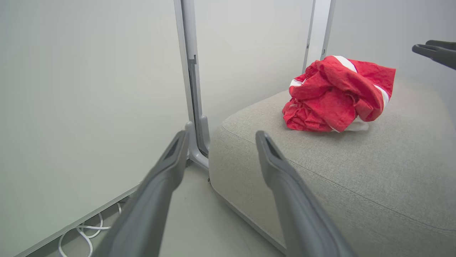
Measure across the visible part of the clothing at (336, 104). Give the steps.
Physical size ≈ 16.6 cm
Opposite edges: (332, 131), (344, 57)
Size in pixels = √((344 - 332)² + (131 - 57)²) = 75 px
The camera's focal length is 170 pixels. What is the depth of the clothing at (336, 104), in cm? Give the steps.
Distance from the camera = focal length · physical size / size in pixels = 170 · 16.6 / 75 = 37.6 cm
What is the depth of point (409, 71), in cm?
94.2
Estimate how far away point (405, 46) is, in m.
0.921
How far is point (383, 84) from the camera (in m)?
0.366
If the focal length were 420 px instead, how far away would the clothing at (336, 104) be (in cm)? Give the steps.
Distance from the camera = focal length · physical size / size in pixels = 420 · 16.6 / 75 = 93.0 cm
